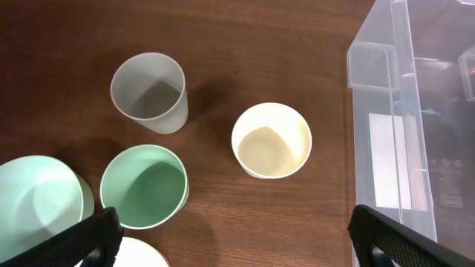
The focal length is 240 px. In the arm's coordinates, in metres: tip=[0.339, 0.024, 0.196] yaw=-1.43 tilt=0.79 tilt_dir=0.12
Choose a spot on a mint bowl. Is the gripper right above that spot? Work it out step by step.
Mint bowl: at (37, 200)
Going straight down, the gripper lands at: (234, 217)
Offset right in the picture ~ -0.237 m
Offset up in the picture ~ 0.016 m
Picture right, in the arm's axes = (cos(yaw), sin(yaw)) = (cos(-1.43), sin(-1.43)) = (0.140, -0.990)
Picture up, in the arm's axes = (-sin(yaw), cos(yaw)) = (0.990, 0.140)
Move = offset right * picture right + offset up * picture up = -0.237 * (0.140, -0.990) + 0.016 * (0.990, 0.140) = (-0.017, 0.237) m
Target = tip + move = (0.339, 0.024) + (-0.017, 0.237) = (0.322, 0.261) m
Length of the move = sqrt((-0.017)**2 + 0.237**2) = 0.238 m
Lined up (within 0.02 m)? 0.238 >= 0.02, so no
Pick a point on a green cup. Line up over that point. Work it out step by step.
Green cup: at (143, 185)
Going straight down, the gripper lands at: (234, 217)
Offset right in the picture ~ -0.109 m
Offset up in the picture ~ 0.036 m
Picture right, in the arm's axes = (cos(yaw), sin(yaw)) = (cos(-1.43), sin(-1.43)) = (0.140, -0.990)
Picture up, in the arm's axes = (-sin(yaw), cos(yaw)) = (0.990, 0.140)
Move = offset right * picture right + offset up * picture up = -0.109 * (0.140, -0.990) + 0.036 * (0.990, 0.140) = (0.020, 0.113) m
Target = tip + move = (0.339, 0.024) + (0.020, 0.113) = (0.359, 0.137) m
Length of the move = sqrt(0.020**2 + 0.113**2) = 0.115 m
Lined up already (within 0.02 m)? 0.115 >= 0.02, so no
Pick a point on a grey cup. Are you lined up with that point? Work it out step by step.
Grey cup: at (148, 93)
Going straight down, the gripper lands at: (234, 217)
Offset right in the picture ~ -0.112 m
Offset up in the picture ~ 0.150 m
Picture right, in the arm's axes = (cos(yaw), sin(yaw)) = (cos(-1.43), sin(-1.43)) = (0.140, -0.990)
Picture up, in the arm's axes = (-sin(yaw), cos(yaw)) = (0.990, 0.140)
Move = offset right * picture right + offset up * picture up = -0.112 * (0.140, -0.990) + 0.150 * (0.990, 0.140) = (0.133, 0.132) m
Target = tip + move = (0.339, 0.024) + (0.133, 0.132) = (0.472, 0.156) m
Length of the move = sqrt(0.133**2 + 0.132**2) = 0.187 m
Lined up (within 0.02 m)? 0.187 >= 0.02, so no
